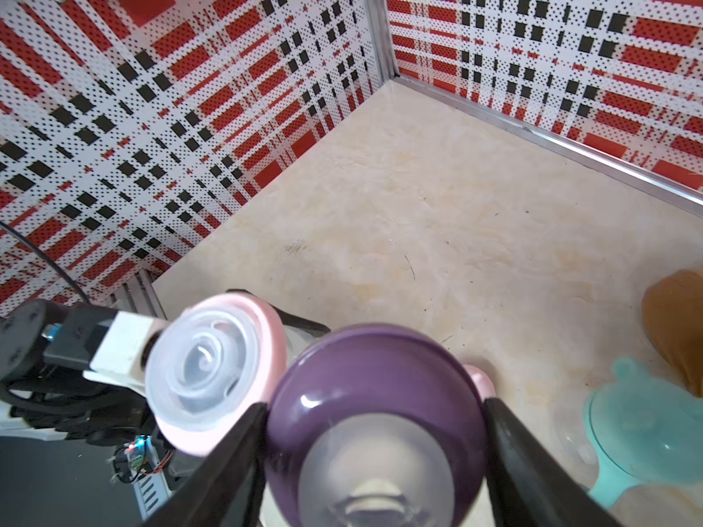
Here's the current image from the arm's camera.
**From point (129,454), how far is point (693,200)? Report lengths in inches.**
distance from point (129,454) to point (693,200) is roughly 36.9 inches

**From point (319,427), how far is point (369,137)? Report lengths in inches.**
distance from point (319,427) to point (369,137) is roughly 26.1 inches

**From point (653,52), how far is point (118,137)? Report lengths in inches.**
distance from point (653,52) to point (118,137) is roughly 32.0 inches

**Who's farther from the camera here, point (665,182) or point (369,137)?**
Of the two, point (665,182) and point (369,137), the farther is point (369,137).

**What distance is point (129,454) from the camera at? Report lengths in inches.**
The estimated depth of point (129,454) from the camera is 18.7 inches.

